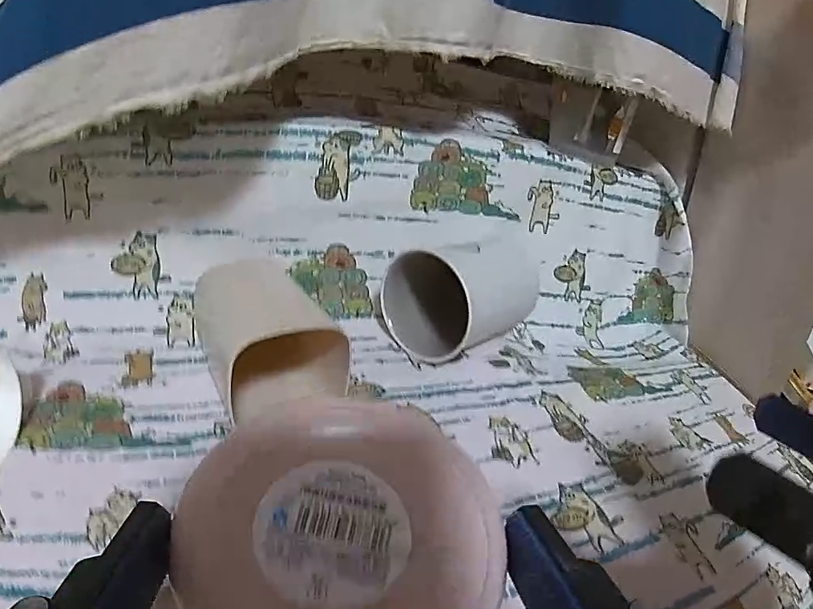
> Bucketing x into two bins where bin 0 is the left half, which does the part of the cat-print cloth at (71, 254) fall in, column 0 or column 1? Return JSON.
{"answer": "column 0"}
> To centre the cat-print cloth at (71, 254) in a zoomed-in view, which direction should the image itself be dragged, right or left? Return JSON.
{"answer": "right"}
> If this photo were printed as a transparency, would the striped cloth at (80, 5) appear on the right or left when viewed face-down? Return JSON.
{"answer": "right"}
